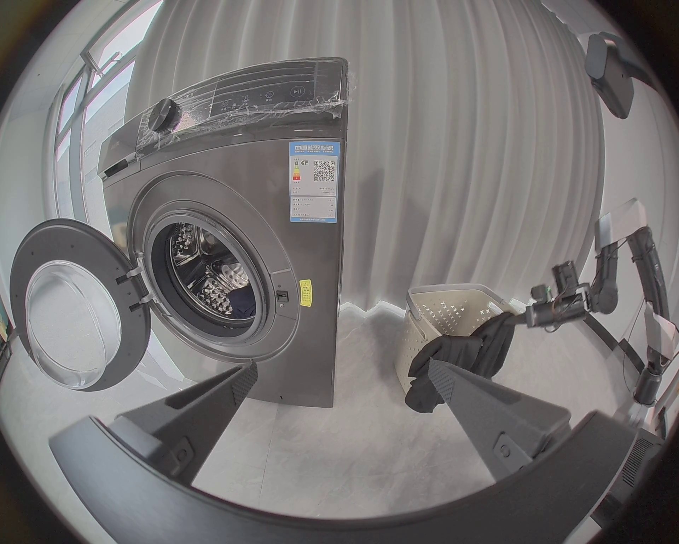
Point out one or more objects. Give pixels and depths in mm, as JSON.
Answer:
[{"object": "drum", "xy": [209, 273], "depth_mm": 636}]

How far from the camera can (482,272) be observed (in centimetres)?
91.0

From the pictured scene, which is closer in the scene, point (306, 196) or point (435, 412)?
point (306, 196)

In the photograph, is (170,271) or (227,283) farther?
(227,283)

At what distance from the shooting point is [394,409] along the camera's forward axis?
52.9cm

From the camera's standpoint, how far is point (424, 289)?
593mm

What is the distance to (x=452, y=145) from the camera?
628 mm

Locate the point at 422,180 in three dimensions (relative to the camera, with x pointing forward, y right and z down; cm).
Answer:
(71.6, 36.7, -40.5)

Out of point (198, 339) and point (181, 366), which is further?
point (181, 366)

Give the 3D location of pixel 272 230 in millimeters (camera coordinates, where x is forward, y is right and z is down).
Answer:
(262, -100, -62)

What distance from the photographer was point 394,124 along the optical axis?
0.591 m

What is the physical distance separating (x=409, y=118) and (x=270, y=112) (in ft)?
2.519

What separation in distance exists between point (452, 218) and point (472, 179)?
0.675ft

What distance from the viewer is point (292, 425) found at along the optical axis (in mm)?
470

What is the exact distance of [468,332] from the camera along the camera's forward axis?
2.210 feet

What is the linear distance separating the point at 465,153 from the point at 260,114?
34.55 inches

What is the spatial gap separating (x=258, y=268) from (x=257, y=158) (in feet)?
0.577

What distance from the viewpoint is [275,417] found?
488 mm
